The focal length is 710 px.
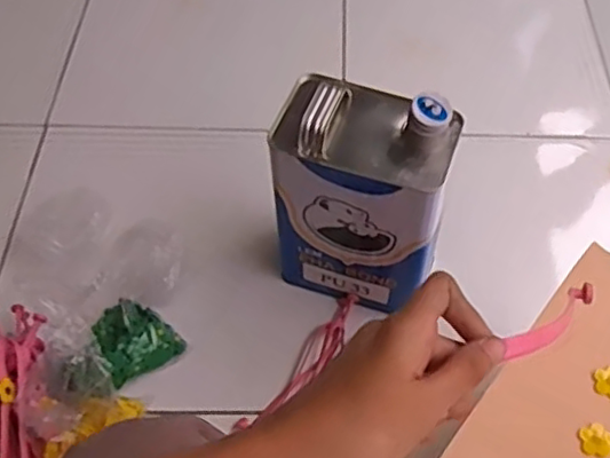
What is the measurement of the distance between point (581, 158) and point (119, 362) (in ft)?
2.057

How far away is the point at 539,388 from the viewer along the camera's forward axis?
0.494 metres

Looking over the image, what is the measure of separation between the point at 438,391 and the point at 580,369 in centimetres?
25.8

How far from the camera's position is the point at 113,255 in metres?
0.813

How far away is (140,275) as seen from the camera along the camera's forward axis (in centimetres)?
78.7

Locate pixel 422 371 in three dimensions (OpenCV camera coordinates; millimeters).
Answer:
(51, 61, 299)

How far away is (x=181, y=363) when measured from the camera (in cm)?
78.7

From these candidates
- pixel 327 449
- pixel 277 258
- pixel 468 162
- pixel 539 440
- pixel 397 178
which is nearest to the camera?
pixel 327 449

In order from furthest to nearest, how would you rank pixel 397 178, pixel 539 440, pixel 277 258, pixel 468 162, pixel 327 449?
pixel 468 162 > pixel 277 258 > pixel 397 178 > pixel 539 440 > pixel 327 449

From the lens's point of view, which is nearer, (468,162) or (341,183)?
(341,183)

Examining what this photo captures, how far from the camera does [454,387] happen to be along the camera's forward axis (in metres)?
0.296

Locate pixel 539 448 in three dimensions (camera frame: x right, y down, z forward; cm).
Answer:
(16.2, 15.1, 47.3)

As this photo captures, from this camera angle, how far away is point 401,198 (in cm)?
63.0

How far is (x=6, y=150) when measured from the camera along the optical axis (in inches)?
36.85

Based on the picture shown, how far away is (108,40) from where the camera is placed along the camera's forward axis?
3.557ft

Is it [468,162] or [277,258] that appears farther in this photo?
[468,162]

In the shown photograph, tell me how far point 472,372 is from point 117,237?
1.936ft

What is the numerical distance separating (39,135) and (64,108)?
0.066m

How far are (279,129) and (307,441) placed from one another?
1.394 feet

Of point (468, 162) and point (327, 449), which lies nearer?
point (327, 449)

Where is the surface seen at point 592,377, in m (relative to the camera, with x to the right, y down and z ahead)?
(0.210, 0.108, 0.498)

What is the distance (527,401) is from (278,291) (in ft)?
1.272

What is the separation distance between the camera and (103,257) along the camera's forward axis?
2.665ft
